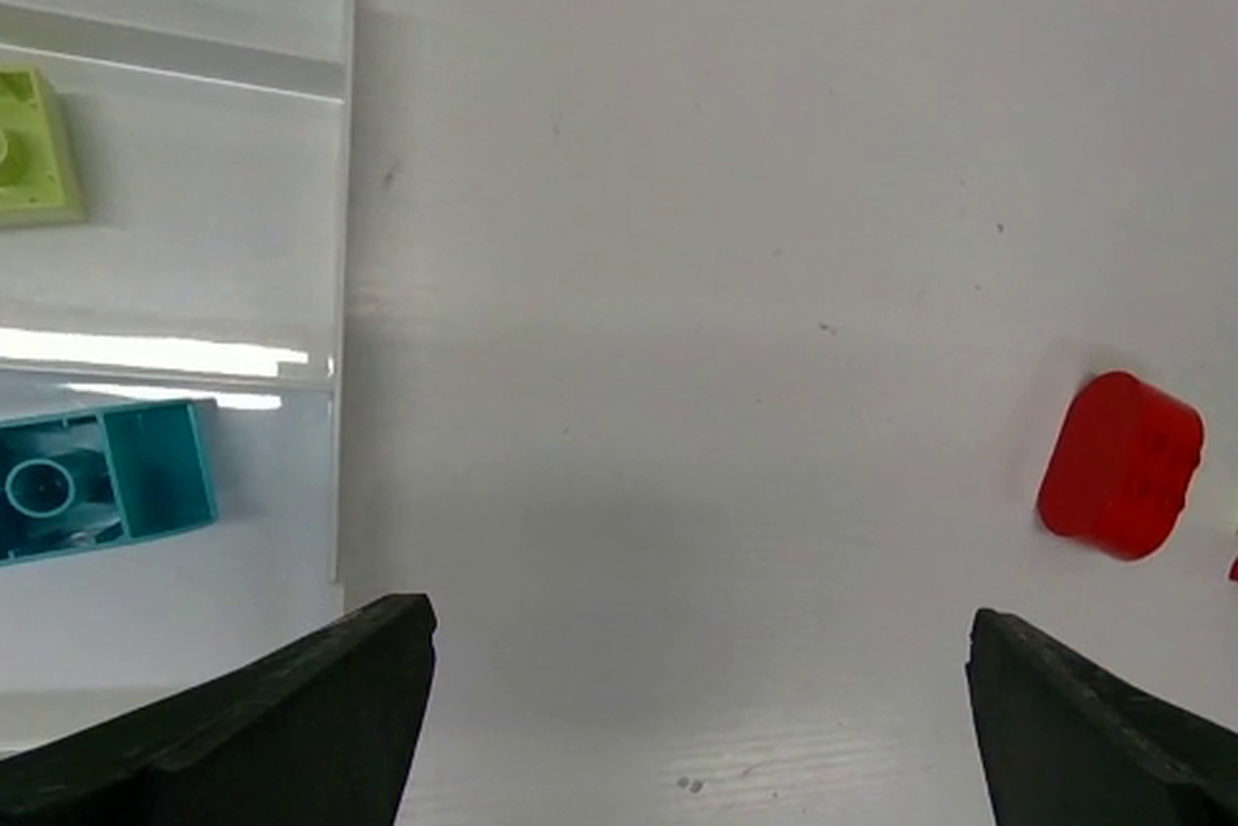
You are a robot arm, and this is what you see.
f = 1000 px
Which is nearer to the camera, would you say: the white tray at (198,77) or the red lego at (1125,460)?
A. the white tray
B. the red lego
A
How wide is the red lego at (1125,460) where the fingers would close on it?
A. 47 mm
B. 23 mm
A
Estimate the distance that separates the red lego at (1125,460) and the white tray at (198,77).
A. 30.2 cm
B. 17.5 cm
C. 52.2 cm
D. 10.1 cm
A
